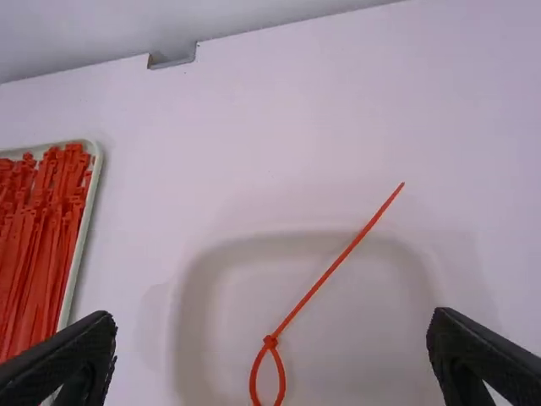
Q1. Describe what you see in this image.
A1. A white work surface is seen from above, with black gripper fingers at the lower left and lower right corners. A single red cable tie, closed into a small loop at one end, lies on a pale tray with rounded corners. At the left edge is a light-coloured container filled with many more red ties.

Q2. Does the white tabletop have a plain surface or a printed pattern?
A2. Plain, with no printed pattern.

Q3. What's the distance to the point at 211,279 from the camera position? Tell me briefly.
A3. Somewhere near 27.3 centimeters.

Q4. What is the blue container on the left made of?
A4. The container is off-white, not blue; it looks like plastic.

